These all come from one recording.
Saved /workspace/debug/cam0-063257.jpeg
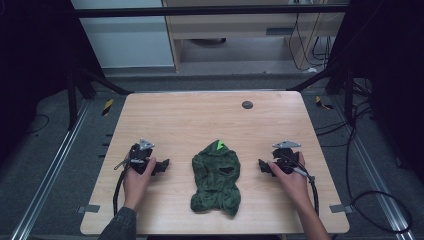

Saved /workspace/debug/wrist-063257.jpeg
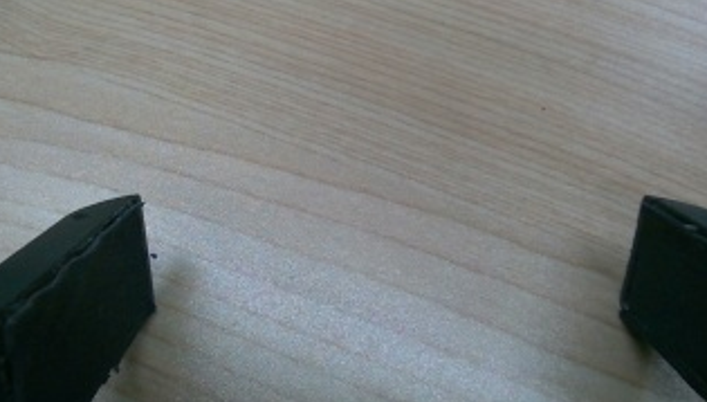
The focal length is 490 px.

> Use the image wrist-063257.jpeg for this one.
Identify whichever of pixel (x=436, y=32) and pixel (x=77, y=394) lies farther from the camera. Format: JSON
{"result": "pixel (x=436, y=32)"}
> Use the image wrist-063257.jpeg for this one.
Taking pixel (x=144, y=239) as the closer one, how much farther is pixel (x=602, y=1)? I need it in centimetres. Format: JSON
{"result_cm": 5.2}
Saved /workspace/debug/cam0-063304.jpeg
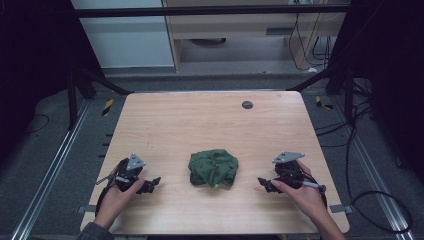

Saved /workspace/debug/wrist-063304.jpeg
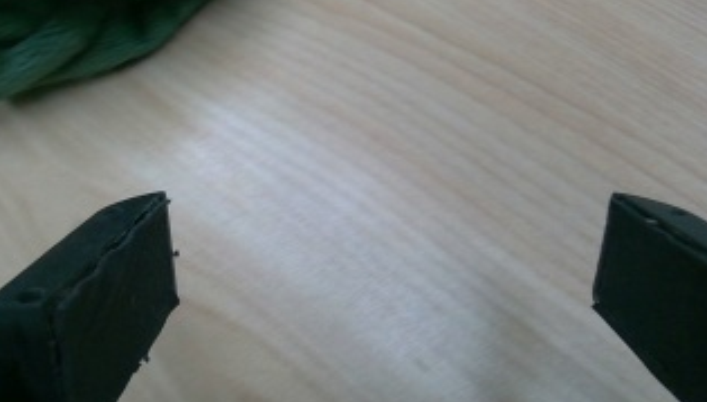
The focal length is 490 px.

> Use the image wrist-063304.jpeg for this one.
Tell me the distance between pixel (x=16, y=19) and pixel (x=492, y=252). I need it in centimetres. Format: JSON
{"result_cm": 14.3}
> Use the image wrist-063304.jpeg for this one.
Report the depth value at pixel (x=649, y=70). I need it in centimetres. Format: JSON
{"result_cm": 15.8}
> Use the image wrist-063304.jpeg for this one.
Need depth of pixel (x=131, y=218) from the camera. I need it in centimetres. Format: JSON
{"result_cm": 7.9}
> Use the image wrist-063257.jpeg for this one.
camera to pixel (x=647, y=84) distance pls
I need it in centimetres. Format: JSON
{"result_cm": 12.0}
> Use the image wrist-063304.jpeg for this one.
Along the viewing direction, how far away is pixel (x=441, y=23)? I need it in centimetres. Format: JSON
{"result_cm": 16.5}
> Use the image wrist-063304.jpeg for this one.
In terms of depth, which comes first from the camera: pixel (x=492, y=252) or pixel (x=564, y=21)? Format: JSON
{"result": "pixel (x=492, y=252)"}
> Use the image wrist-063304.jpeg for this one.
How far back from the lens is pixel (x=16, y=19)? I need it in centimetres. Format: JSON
{"result_cm": 12.7}
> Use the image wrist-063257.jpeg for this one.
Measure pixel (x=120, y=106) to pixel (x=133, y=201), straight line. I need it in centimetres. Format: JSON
{"result_cm": 4.7}
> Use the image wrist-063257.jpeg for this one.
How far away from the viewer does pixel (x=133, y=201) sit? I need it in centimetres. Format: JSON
{"result_cm": 7.9}
